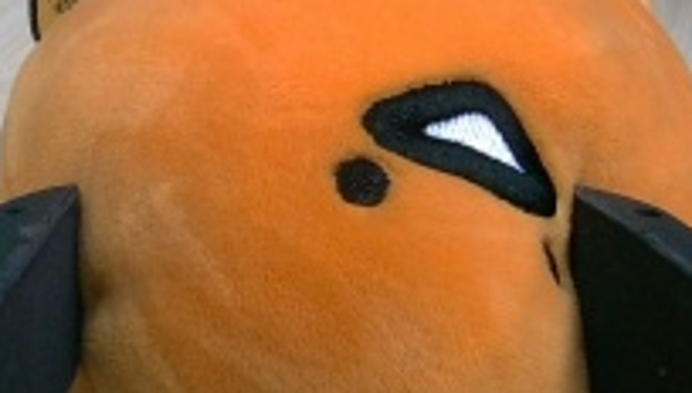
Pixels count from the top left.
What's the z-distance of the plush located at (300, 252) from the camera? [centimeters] 7.8 centimeters
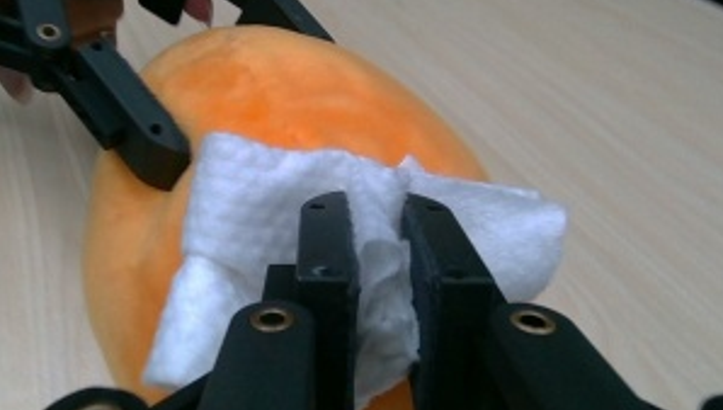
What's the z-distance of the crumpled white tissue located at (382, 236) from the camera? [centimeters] 9.4 centimeters
